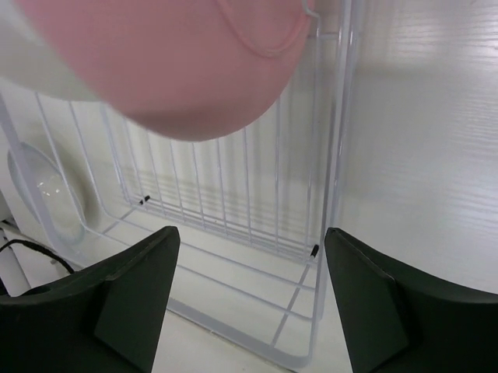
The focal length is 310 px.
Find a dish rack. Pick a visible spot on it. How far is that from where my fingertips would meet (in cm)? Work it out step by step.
Where the fingertips would meet: at (248, 234), depth ≈ 14.9 cm
Dish rack: at (250, 196), depth ≈ 32.1 cm
Forward = object depth − fingertip depth = 32.1 − 14.9 = 17.2 cm
Right of the fingertips ≈ -0.2 cm
Down from the fingertips ≈ -1.5 cm
Straight-line distance = √(forward² + right² + down²) = √(17.2² + (-0.2)² + (-1.5)²) = 17.3 cm
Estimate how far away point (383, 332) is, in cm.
8.4
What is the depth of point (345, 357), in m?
0.357
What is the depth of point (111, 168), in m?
0.421
